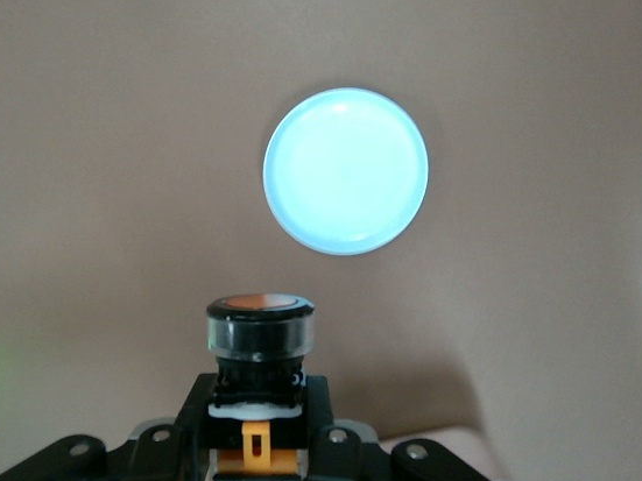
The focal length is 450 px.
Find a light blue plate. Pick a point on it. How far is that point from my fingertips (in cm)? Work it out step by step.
Where the fingertips would meet: pixel (260, 416), depth ≈ 16.4 cm
Light blue plate: pixel (346, 156), depth ≈ 52.2 cm
Ahead = object depth - fingertip depth = 52.2 - 16.4 = 35.8 cm
Right of the fingertips ≈ 7.7 cm
Down from the fingertips ≈ -16.6 cm
Straight-line distance = √(ahead² + right² + down²) = √(35.8² + 7.7² + (-16.6)²) = 40.2 cm
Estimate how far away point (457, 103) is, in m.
0.504
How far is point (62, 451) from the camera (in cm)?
10.8
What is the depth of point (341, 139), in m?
0.518
